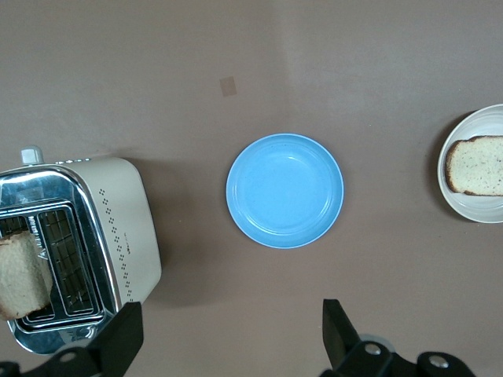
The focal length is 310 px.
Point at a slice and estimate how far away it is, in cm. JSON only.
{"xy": [474, 162], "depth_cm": 50.6}
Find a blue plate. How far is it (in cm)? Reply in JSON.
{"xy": [285, 184], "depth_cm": 53.0}
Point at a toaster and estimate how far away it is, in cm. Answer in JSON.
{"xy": [84, 208], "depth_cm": 36.6}
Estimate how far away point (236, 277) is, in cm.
57.0
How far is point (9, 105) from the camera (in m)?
0.525
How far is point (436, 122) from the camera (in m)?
0.513
